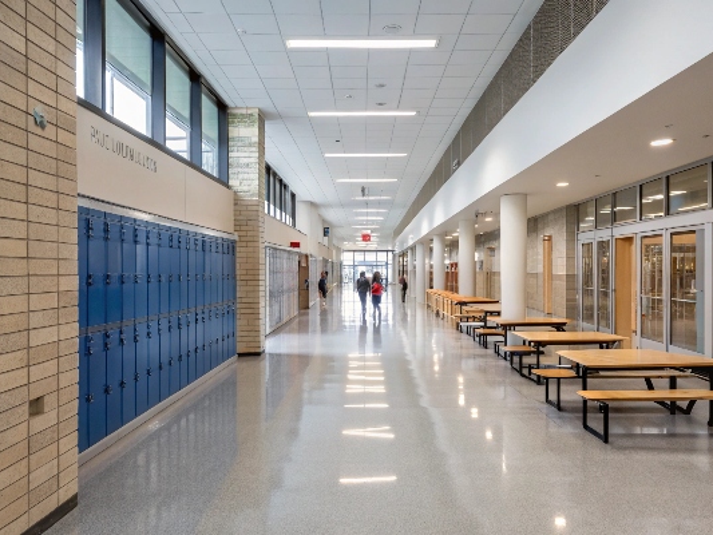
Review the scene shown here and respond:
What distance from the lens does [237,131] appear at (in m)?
9.97

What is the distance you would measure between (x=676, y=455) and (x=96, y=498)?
443 cm

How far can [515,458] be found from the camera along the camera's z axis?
175 inches

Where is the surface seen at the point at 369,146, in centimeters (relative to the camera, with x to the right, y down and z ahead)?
(31, -281, 1288)

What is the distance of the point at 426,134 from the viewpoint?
39.3ft

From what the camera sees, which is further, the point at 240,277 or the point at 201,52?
the point at 240,277

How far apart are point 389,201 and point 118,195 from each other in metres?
19.0

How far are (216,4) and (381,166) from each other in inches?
384

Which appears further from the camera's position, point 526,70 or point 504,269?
point 504,269

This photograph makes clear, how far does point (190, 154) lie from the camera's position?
826 centimetres

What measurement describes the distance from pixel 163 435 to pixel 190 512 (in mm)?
1902

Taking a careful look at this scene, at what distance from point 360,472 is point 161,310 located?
3.23m

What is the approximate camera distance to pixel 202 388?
7.39m

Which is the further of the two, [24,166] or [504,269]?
[504,269]

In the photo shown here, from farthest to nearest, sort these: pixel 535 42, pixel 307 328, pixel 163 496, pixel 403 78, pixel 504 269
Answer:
pixel 307 328 > pixel 504 269 > pixel 403 78 > pixel 535 42 > pixel 163 496

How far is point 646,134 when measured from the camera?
5974 millimetres

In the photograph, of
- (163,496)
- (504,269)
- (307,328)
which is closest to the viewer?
(163,496)

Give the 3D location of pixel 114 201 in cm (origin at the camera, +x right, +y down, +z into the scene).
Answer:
(-227, -62, 527)

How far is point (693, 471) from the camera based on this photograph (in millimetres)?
4130

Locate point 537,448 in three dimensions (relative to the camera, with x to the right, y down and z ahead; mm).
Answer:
(1531, 1536, 4680)

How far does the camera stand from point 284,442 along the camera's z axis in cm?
492

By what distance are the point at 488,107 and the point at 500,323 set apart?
352cm

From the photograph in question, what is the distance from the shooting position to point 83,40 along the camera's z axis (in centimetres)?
517
